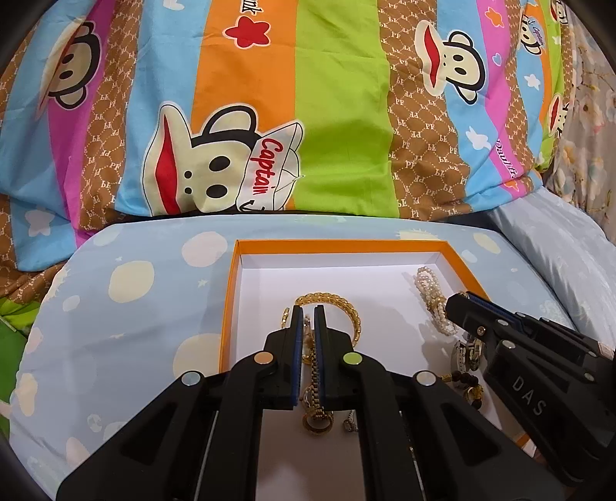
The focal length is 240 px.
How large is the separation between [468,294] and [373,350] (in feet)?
0.253

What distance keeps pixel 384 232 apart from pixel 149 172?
1.003ft

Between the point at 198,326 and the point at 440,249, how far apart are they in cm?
23.6

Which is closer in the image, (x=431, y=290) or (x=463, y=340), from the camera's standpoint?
(x=463, y=340)

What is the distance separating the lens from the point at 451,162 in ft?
1.066

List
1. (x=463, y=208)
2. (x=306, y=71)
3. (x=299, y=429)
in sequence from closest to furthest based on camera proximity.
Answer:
(x=299, y=429) → (x=306, y=71) → (x=463, y=208)

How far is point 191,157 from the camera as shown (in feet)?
0.799

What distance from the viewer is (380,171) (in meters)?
0.301

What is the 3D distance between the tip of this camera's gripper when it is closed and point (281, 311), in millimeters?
47

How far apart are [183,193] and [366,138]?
10.02 inches

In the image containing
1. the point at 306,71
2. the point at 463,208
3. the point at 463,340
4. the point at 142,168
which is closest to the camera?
the point at 463,340

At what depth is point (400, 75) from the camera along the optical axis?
0.286m

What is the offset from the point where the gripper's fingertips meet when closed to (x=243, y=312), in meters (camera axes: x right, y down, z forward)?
(-0.047, 0.011, 0.038)

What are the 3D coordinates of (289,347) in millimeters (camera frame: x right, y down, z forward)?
(-7, 37, 85)

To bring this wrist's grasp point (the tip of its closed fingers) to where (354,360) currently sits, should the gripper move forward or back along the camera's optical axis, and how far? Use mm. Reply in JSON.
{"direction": "back", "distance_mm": 55}

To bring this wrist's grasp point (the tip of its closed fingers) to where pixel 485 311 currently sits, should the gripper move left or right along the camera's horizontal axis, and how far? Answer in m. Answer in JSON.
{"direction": "right", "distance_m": 0.102}

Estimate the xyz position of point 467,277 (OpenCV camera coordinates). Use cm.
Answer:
(15.0, 2.6, 18.5)

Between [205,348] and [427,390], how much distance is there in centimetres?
13.8

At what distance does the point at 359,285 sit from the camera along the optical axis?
0.200 meters

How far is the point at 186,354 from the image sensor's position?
135 millimetres

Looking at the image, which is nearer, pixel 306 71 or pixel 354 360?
pixel 354 360

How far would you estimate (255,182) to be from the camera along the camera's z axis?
0.295m

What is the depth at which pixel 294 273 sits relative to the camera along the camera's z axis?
203 mm

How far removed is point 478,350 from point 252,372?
6.55 inches

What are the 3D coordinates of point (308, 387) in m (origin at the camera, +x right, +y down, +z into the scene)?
(0.001, 0.082, 0.125)

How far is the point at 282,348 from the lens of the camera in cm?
8.5
